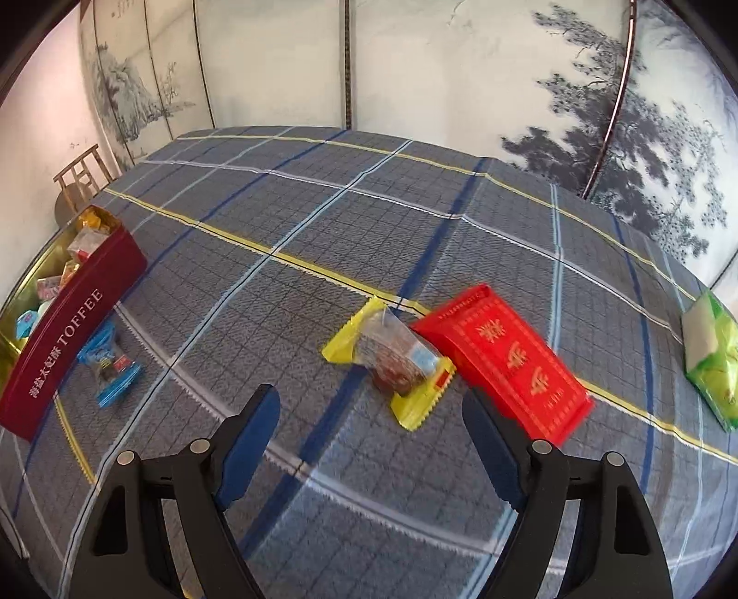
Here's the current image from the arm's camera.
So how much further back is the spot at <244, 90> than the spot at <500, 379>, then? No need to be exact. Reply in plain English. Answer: Just about 15 inches.
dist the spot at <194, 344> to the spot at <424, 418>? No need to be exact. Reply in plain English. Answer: Roughly 6 inches.
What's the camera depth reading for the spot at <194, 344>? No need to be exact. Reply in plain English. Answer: That's 6 inches.
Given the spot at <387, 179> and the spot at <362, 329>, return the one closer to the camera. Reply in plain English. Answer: Going with the spot at <362, 329>.
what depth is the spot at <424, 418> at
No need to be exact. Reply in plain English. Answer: About 5 inches from the camera.
